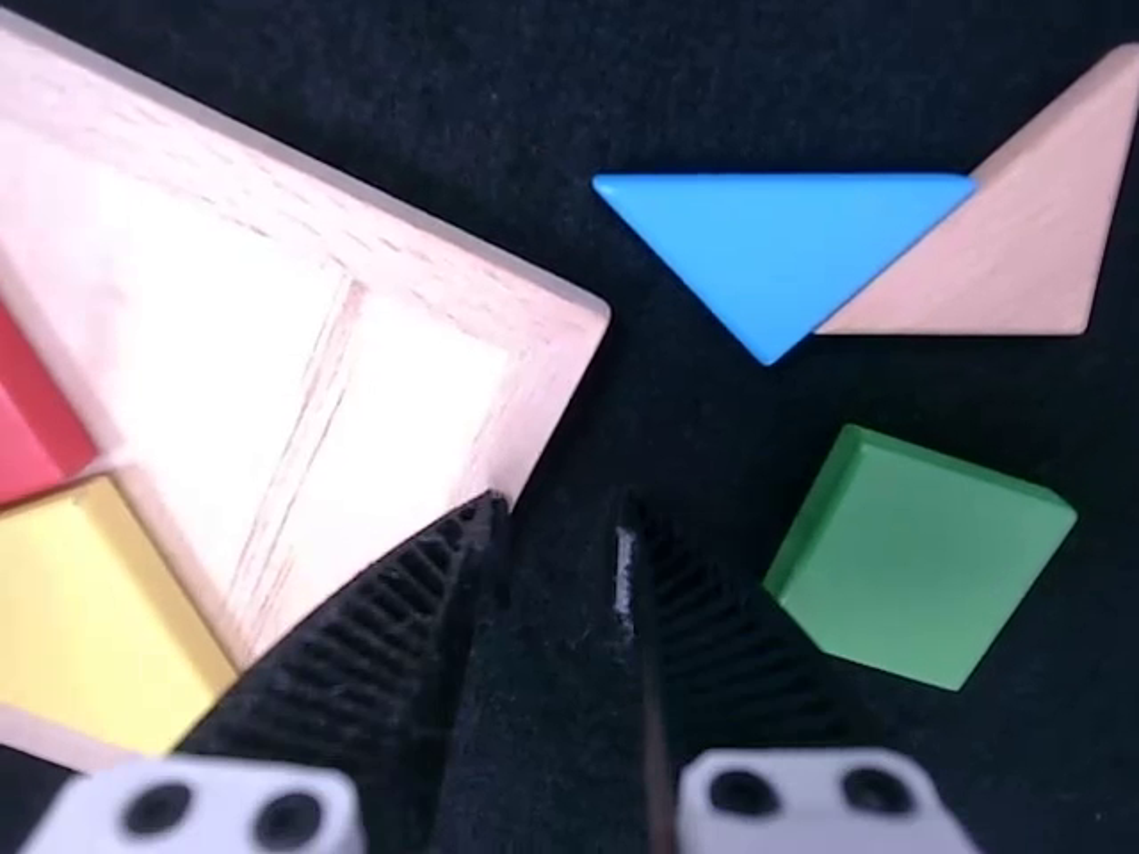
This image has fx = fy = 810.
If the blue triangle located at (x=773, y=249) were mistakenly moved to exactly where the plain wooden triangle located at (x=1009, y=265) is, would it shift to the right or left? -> right
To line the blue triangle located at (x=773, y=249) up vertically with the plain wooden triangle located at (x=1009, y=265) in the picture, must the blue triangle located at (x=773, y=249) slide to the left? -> no
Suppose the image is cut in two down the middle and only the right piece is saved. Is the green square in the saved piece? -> yes
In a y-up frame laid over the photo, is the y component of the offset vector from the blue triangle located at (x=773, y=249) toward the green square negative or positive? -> negative
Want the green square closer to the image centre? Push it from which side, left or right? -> right
